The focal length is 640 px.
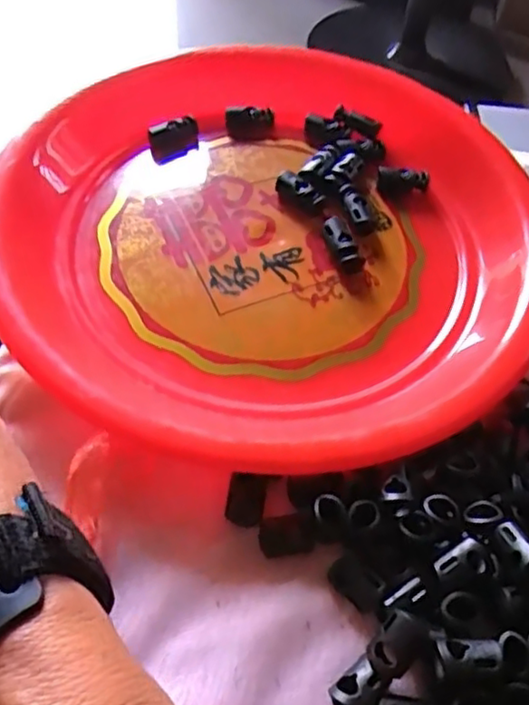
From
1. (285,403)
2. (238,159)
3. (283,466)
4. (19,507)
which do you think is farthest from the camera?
(238,159)

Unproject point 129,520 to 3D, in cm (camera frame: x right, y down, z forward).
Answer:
(-4.9, 6.2, 23.5)

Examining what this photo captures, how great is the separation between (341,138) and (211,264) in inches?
4.38

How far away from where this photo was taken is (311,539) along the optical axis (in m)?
0.237

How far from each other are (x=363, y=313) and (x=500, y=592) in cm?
13.5

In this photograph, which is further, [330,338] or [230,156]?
[230,156]

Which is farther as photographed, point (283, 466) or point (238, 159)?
point (238, 159)

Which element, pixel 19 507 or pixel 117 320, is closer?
pixel 19 507

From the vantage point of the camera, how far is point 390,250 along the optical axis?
0.323 m

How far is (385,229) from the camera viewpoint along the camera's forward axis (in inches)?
12.95

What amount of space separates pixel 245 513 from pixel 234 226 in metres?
0.147

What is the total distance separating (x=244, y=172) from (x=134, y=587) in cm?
22.0

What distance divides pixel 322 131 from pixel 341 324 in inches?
5.14

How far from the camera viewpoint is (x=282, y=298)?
0.983ft

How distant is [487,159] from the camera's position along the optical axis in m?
0.335

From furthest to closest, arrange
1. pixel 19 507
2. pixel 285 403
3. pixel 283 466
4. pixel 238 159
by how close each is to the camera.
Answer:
pixel 238 159
pixel 285 403
pixel 283 466
pixel 19 507

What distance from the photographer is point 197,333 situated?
28.7 cm

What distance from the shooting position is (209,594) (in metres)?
0.226

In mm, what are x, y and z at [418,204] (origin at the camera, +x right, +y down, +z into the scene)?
(82, -79, 343)

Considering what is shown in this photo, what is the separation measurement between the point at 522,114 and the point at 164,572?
59.9cm

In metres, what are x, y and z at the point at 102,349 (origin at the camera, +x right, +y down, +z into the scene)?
(-0.069, -0.001, 0.277)

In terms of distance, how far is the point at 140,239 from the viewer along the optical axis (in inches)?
12.46

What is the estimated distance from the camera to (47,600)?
162 millimetres
